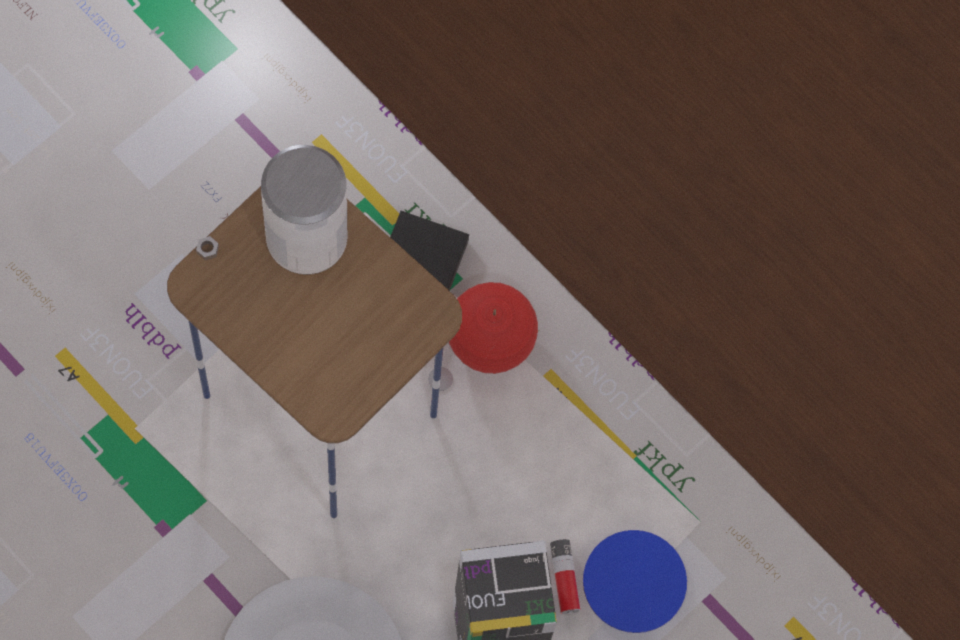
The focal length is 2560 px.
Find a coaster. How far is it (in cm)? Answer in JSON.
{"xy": [635, 581], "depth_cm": 230.9}
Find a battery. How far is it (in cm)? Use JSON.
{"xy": [565, 576], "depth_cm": 229.3}
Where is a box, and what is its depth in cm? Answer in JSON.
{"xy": [504, 593], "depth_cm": 209.9}
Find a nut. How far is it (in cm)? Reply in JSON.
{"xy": [205, 242], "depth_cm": 208.2}
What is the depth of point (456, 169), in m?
3.244
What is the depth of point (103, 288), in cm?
238.2
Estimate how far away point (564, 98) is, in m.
3.282
